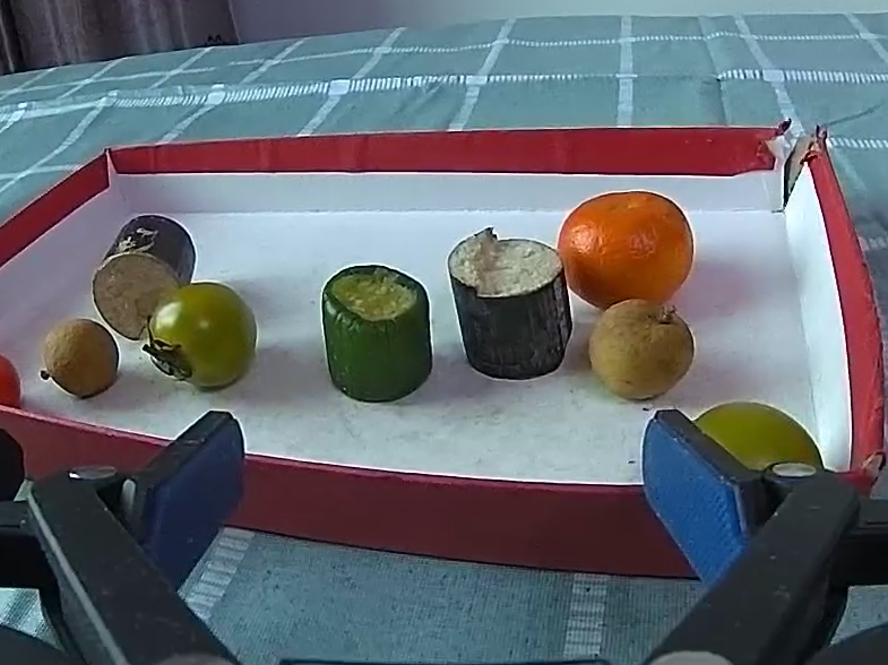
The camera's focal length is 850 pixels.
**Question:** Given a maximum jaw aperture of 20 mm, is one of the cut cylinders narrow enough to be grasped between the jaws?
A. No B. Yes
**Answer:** A.

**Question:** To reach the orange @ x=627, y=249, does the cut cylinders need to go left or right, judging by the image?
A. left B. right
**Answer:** B.

